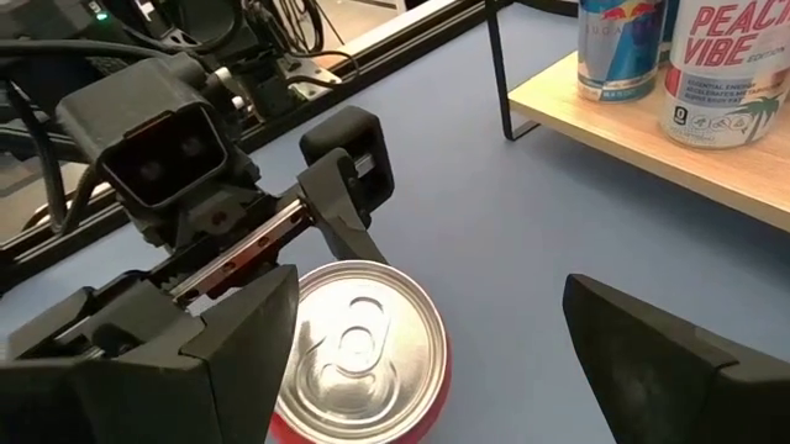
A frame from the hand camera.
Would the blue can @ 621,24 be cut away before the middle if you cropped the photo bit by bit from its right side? yes
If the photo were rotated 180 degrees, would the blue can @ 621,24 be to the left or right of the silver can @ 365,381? left
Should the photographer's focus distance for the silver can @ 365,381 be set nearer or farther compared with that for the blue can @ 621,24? nearer
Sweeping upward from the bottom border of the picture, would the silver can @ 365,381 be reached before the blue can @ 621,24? yes
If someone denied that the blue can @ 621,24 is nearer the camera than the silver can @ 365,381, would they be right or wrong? right
